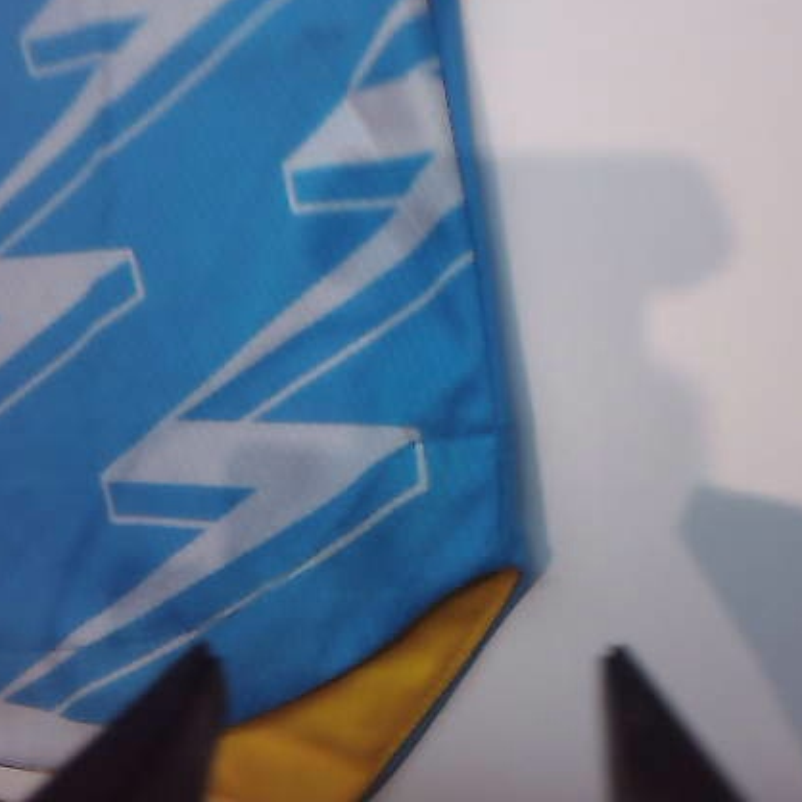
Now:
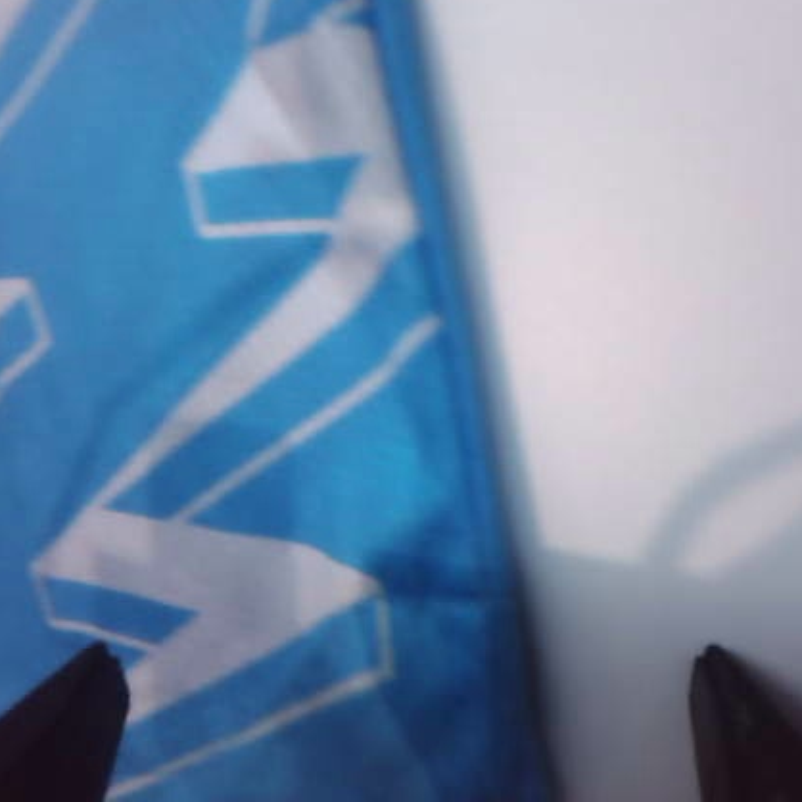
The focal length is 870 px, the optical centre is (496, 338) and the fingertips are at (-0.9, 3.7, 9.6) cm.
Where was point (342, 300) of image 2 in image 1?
[400, 250]
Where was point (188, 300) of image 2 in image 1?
[274, 259]
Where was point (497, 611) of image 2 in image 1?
[504, 438]
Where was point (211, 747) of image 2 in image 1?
[258, 590]
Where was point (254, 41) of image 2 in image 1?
[354, 86]
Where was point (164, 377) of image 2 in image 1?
[245, 314]
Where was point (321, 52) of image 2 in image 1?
[410, 92]
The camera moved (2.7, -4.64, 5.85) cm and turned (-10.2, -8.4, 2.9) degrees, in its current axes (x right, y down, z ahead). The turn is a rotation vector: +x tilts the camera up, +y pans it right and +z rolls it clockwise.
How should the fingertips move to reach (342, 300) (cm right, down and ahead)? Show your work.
Same point in image 1: (400, 250)
Lens distortion: small
Corrected for the turn = (400, 250) rotated by (10.2, 8.4, -2.9) degrees = (519, 92)
Parallax in y = 92 − 300 = -208 px
Pixels from centre = 92 − 338 = -246 px
Depth = (focal length × move down − pixels from centre × move ahead) ÷ parallax = (870 × (-4.64) − (-246) × 5.85) ÷ (-208) = (-4036.8 − (-1439.1)) ÷ (-208) = -2597.7 ÷ (-208) = 12.5 cm
Right of the camera = (x − centre x) × depth ÷ focal length = (342 − 496) × 12.5 ÷ 870 = -2.2 cm
Down from the camera = (y − centre y) × depth ÷ focal length = (300 − 338) × 12.5 ÷ 870 = -0.5 cm
Offset = (right, down, depth) − fingertips = (-2.2, -0.5, 12.5) − (-0.9, 3.7, 9.6) = (-1.3, -4.2, 2.9) cm
Between the fingers? no
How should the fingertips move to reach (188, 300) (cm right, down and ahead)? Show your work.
Same point in image 1: (274, 259)
Lens distortion: small
Corrected for the turn = (274, 259) rotated by (10.2, 8.4, -2.9) degrees = (394, 111)
Parallax in x = 394 − 188 = 206 px
Pixels from centre = 394 − 496 = -102 px
Depth = (focal length × move right − pixels from centre × move ahead) ÷ parallax = (870 × 2.7 − (-102) × 5.85) ÷ 206 = (2349 − (-596.7)) ÷ 206 = 2945.7 ÷ 206 = 14.3 cm
Right of the camera = (x − centre x) × depth ÷ focal length = (188 − 496) × 14.3 ÷ 870 = -5.1 cm
Down from the camera = (y − centre y) × depth ÷ focal length = (300 − 338) × 14.3 ÷ 870 = -0.6 cm
Offset = (right, down, depth) − fingertips = (-5.1, -0.6, 14.3) − (-0.9, 3.7, 9.6) = (-4.2, -4.3, 4.7) cm
Between the fingers? no
